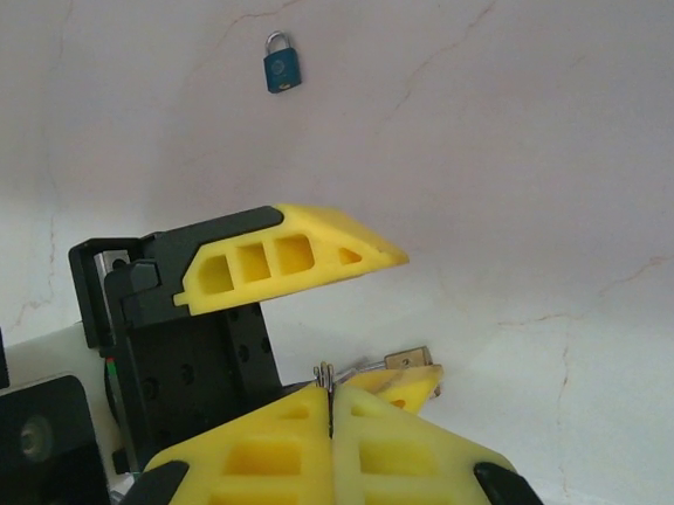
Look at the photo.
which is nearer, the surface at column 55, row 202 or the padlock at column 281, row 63 The padlock at column 281, row 63
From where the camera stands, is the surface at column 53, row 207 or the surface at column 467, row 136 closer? The surface at column 467, row 136
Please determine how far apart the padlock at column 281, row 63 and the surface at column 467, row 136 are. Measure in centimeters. 14.0 cm
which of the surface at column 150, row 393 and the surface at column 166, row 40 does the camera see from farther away The surface at column 166, row 40
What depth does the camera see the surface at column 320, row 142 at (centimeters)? 31.5 cm
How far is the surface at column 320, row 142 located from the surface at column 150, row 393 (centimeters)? 21.8 cm
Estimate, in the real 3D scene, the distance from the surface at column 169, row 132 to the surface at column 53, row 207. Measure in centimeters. 17.0 cm
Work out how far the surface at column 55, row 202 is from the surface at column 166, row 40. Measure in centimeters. 20.1 cm
